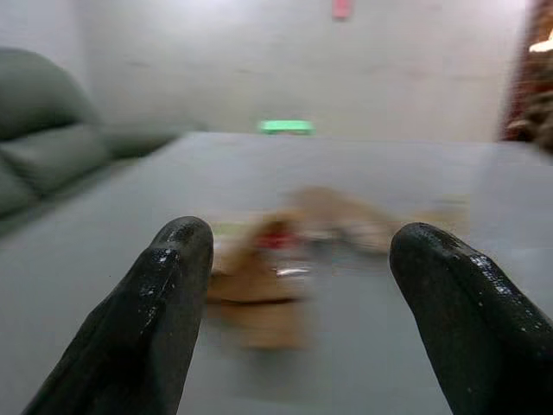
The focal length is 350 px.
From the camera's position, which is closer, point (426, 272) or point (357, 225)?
point (426, 272)

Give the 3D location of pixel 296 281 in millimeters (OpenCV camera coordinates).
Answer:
(14, 58, 270)

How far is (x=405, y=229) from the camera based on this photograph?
100mm

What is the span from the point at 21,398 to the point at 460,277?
234 millimetres

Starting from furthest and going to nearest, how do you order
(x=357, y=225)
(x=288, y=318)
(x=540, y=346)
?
(x=357, y=225), (x=288, y=318), (x=540, y=346)

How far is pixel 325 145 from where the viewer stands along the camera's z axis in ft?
2.869

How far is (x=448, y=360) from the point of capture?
2.97 inches

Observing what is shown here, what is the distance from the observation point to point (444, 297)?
7.6cm

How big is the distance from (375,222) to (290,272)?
0.118 m

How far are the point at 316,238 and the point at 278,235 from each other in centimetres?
4.1

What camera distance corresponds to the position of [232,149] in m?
0.849

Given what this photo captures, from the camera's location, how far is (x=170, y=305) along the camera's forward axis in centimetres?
6.6

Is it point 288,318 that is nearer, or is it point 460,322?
point 460,322

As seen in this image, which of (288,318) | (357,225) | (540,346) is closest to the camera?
(540,346)

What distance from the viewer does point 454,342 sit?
73 millimetres

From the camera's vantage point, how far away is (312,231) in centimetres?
34.2

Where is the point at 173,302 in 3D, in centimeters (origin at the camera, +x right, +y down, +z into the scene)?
(-2.0, 1.8, 6.7)

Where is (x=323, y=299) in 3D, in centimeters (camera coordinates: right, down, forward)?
(3.2, 6.8, 25.6)

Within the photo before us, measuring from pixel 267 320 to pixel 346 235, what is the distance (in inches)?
5.59

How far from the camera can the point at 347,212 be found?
14.43 inches

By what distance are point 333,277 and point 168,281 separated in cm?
22.6

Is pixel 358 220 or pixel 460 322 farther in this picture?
pixel 358 220
